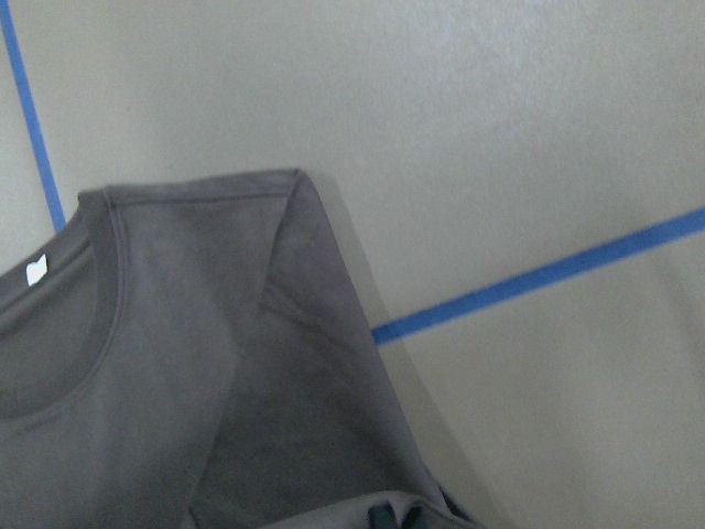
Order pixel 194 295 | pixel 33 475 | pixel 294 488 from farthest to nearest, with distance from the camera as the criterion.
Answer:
pixel 33 475 > pixel 194 295 > pixel 294 488

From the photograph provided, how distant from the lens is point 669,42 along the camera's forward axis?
0.243m

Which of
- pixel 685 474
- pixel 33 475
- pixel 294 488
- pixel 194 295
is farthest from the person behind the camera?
pixel 33 475

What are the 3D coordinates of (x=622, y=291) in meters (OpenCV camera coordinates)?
(0.128, 0.014, 0.242)

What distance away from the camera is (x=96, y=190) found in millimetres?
329

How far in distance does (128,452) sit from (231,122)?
0.208 metres

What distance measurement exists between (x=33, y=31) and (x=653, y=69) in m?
0.388

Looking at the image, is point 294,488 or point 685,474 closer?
point 685,474

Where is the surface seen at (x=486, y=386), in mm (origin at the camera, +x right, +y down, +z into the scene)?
(67, 62, 256)

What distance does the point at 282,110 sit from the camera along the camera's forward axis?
0.977 ft

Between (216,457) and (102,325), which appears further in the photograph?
(102,325)

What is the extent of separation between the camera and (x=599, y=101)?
250 millimetres

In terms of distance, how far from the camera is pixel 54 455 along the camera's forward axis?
1.052 feet

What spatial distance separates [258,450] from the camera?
0.930 ft

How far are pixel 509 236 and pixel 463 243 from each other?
0.076 ft

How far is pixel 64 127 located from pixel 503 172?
0.935ft

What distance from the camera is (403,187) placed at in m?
0.276

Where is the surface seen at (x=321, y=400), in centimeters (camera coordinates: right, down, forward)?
(-1.8, 7.4, 27.5)

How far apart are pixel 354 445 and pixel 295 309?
79 mm

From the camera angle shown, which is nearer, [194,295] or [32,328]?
[194,295]

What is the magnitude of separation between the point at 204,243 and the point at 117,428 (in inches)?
4.93

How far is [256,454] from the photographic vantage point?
284mm

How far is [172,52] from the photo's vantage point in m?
0.320
